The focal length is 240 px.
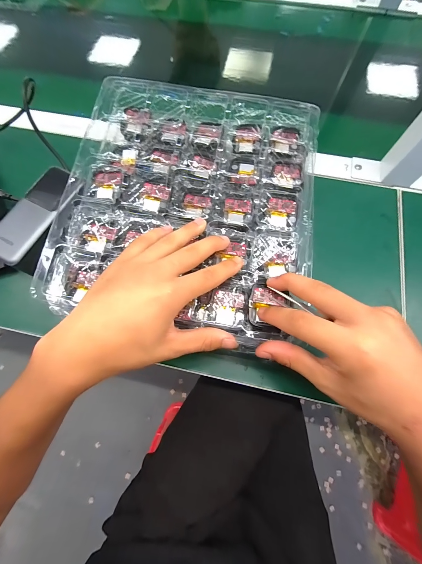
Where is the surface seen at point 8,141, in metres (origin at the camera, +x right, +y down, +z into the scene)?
(-0.311, -0.216, 0.364)

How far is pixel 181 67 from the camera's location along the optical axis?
35.63 inches

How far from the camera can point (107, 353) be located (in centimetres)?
17.5

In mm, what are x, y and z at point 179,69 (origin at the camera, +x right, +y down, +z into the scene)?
(-122, -818, 911)

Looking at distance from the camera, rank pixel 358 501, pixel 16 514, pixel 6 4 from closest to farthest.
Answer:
pixel 6 4
pixel 16 514
pixel 358 501

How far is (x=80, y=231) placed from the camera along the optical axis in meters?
0.25

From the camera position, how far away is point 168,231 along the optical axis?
237 mm

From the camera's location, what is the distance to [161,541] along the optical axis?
309 mm

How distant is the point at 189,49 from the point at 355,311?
1.11m

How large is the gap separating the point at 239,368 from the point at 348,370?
0.425 ft

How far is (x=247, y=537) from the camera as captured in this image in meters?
0.32

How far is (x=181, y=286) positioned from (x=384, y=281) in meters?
0.27

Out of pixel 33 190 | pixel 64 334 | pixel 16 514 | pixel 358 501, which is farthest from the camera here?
pixel 358 501

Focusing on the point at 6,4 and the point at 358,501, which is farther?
the point at 358,501

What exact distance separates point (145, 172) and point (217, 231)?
10.9cm

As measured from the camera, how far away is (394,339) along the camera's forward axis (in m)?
0.15

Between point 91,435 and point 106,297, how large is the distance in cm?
92.3

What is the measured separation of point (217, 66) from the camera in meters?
0.95

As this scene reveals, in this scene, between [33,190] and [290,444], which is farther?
[290,444]

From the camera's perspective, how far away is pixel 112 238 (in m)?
0.25

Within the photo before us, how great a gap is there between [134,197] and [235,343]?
191mm

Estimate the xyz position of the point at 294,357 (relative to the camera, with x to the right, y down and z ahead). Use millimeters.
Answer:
(69, 62, 196)

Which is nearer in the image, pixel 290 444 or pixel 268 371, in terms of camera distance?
pixel 268 371
